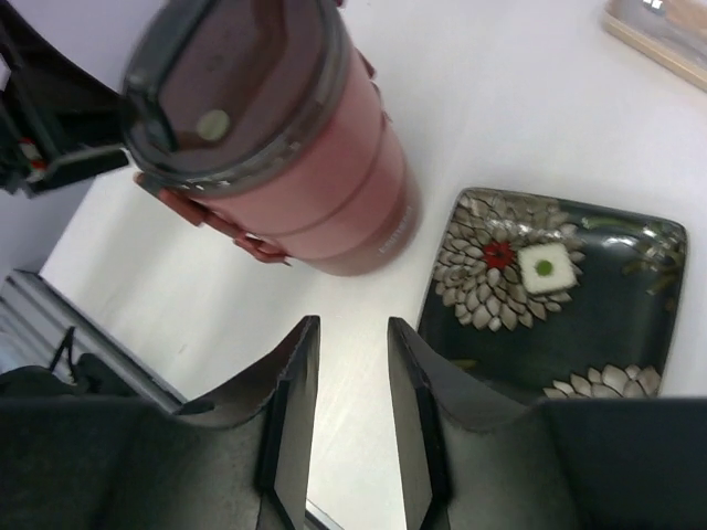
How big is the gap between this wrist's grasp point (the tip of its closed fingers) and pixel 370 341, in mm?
286

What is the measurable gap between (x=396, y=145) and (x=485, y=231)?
133 mm

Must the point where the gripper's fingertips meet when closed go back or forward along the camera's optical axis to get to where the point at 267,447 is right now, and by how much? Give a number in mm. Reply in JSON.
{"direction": "back", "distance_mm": 86}

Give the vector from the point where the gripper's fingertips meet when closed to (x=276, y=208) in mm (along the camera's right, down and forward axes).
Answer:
(-48, -57, 113)

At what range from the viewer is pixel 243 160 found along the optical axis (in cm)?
21.8

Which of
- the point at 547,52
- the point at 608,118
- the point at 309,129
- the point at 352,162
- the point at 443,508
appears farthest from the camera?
the point at 547,52

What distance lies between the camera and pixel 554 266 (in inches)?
14.23

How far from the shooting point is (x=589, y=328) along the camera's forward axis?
1.185ft

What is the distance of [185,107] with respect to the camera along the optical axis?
219mm

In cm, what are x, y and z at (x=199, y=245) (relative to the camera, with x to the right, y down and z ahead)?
(-19.3, -2.9, 52.5)

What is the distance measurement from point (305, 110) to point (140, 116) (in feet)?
0.29

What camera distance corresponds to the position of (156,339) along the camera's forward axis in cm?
51.5

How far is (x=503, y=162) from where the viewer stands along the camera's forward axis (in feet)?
1.40

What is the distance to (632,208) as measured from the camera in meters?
0.38

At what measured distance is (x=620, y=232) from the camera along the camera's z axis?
0.36m

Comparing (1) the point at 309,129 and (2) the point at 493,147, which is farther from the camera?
(2) the point at 493,147

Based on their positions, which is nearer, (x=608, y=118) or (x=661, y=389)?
(x=661, y=389)

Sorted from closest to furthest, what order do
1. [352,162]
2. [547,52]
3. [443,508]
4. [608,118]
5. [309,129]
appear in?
[443,508]
[309,129]
[352,162]
[608,118]
[547,52]

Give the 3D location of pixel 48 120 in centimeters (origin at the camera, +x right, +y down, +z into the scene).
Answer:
(-17.9, -8.6, 24.7)

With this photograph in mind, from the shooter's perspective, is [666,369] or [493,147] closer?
[666,369]

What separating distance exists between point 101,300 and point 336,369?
342mm

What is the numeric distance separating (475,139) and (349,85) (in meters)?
0.25

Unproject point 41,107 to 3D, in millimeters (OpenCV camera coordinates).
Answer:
(-182, -93, 246)

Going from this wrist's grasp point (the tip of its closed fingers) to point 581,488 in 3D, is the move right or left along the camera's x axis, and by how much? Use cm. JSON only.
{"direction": "right", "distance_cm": 1.8}

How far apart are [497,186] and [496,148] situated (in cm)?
4.1

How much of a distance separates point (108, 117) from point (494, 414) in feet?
1.03

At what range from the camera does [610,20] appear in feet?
1.35
